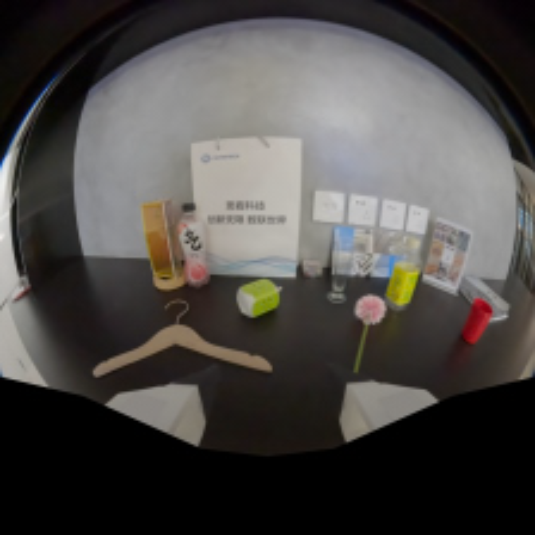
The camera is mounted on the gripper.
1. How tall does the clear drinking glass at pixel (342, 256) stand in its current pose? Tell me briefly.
It stands 7.2 centimetres high.
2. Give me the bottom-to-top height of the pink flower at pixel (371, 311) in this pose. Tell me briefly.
Its top is 5.3 centimetres up.
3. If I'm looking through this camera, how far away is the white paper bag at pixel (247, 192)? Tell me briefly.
It's about 45.2 centimetres away.
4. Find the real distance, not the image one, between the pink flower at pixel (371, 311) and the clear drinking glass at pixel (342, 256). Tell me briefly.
I get 21.2 centimetres.
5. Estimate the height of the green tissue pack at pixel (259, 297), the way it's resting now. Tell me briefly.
I'd say 5.5 centimetres.
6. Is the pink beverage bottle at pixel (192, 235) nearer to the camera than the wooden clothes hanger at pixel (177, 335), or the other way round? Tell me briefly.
The wooden clothes hanger.
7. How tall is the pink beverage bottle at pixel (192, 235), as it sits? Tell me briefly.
It's 19.2 centimetres tall.
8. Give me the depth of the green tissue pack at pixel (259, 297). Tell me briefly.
Roughly 38.6 centimetres from the viewpoint.
